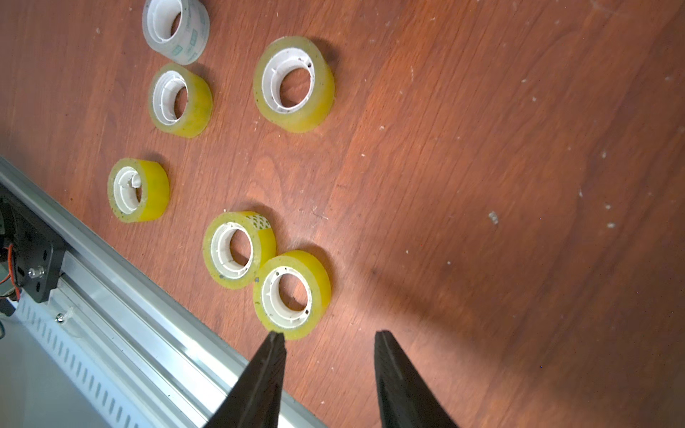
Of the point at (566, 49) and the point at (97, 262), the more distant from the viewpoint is the point at (97, 262).
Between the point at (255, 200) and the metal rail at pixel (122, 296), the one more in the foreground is the point at (255, 200).
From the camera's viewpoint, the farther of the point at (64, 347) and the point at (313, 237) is the point at (64, 347).
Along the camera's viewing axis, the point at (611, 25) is 107 millimetres out.
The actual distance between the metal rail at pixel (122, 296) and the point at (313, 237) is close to 202 millimetres.
